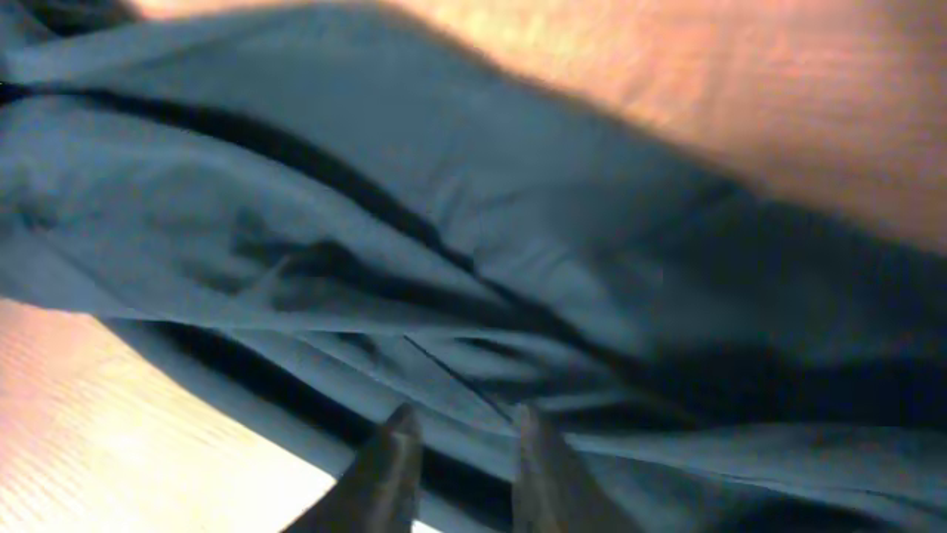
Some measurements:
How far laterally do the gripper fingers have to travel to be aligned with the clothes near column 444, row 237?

1.0 cm left

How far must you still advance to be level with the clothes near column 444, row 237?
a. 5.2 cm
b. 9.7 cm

b.

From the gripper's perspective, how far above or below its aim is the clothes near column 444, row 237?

0.5 cm up

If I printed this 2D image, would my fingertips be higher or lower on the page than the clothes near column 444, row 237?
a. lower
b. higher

a.

